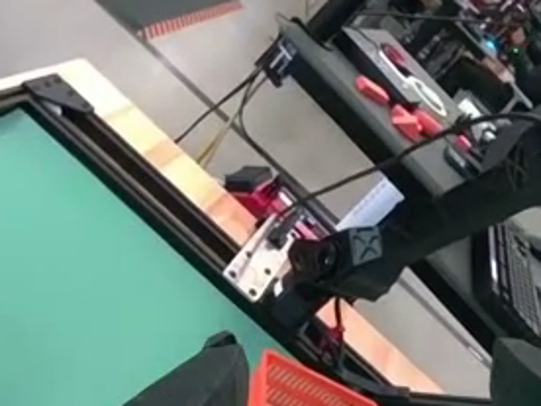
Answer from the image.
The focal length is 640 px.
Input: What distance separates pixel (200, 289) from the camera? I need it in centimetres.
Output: roughly 69.5cm
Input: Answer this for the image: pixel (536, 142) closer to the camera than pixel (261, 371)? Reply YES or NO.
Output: YES
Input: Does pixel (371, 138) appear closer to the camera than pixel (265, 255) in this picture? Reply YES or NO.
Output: NO
